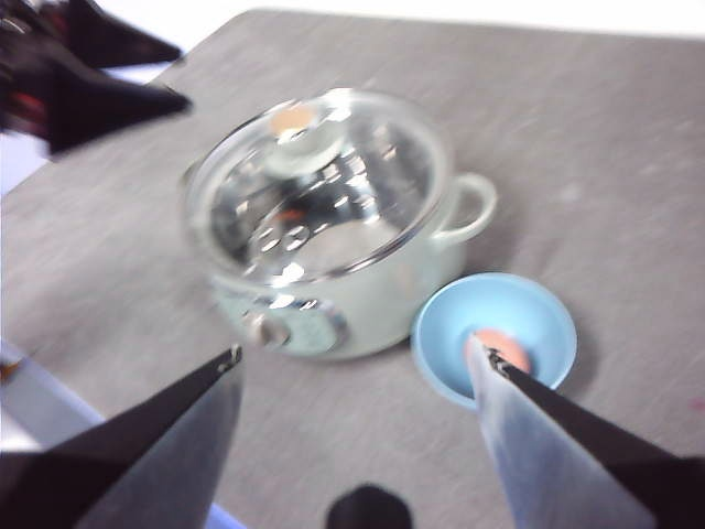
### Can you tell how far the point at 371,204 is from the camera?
about 53.0 cm

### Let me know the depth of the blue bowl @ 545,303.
about 40.0 cm

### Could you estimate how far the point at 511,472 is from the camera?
about 10.8 cm

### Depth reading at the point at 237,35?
about 93.0 cm

